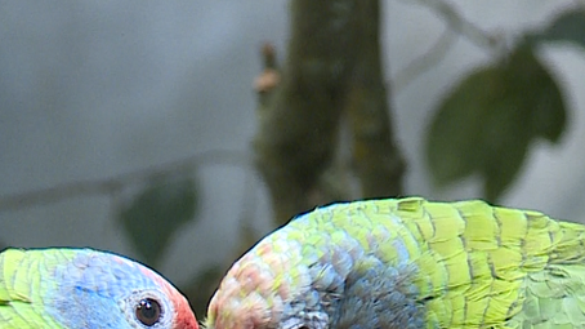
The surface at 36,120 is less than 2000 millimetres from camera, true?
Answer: Yep
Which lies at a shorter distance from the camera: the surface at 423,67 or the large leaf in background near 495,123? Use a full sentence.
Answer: Of the surface at 423,67 and the large leaf in background near 495,123, nearest the camera position is the large leaf in background near 495,123.
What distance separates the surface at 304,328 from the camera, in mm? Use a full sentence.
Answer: The estimated depth of the surface at 304,328 from the camera is 587 millimetres.
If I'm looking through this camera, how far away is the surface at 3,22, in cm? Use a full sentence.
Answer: The camera is separated from the surface at 3,22 by 106.4 centimetres.
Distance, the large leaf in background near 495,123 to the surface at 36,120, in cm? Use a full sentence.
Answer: Taking depth into account, the large leaf in background near 495,123 and the surface at 36,120 are 34.1 centimetres apart.
